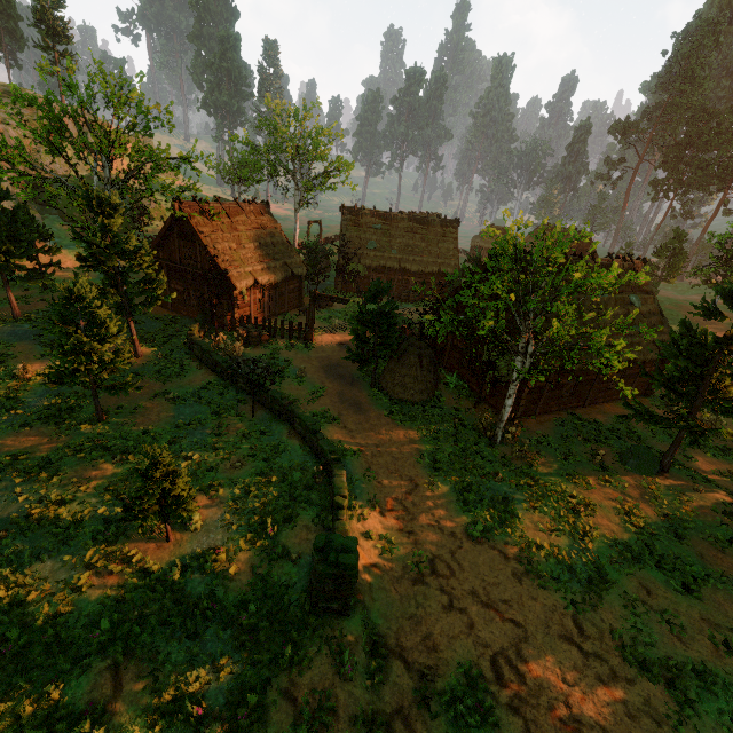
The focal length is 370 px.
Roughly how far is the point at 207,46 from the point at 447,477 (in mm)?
103978

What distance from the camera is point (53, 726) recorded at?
744 centimetres

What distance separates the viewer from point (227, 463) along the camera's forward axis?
14.8 metres

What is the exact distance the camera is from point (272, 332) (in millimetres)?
26453

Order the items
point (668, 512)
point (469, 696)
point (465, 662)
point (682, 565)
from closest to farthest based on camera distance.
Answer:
point (469, 696)
point (465, 662)
point (682, 565)
point (668, 512)

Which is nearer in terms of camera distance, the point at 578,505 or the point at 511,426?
the point at 578,505

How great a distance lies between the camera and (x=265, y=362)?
2181 cm

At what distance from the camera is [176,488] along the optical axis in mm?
10547

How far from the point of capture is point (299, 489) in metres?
13.9

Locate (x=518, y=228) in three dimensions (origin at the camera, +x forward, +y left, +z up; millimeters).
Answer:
(13820, -5722, 5204)

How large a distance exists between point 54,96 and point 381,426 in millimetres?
23957

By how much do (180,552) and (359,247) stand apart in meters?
29.8

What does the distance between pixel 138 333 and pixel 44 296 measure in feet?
35.1

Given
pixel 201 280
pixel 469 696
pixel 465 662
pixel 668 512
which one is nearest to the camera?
pixel 469 696

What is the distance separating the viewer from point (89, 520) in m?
11.9

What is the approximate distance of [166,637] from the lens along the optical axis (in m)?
9.07

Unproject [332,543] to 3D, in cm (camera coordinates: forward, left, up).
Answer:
(978, 90, -472)

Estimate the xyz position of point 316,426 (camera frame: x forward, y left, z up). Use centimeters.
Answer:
(1578, 215, -259)

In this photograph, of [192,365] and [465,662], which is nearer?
[465,662]

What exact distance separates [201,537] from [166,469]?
2.69 m

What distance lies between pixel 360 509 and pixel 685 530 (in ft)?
39.9

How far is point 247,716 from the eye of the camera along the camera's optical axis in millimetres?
7855

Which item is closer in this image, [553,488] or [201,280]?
[553,488]
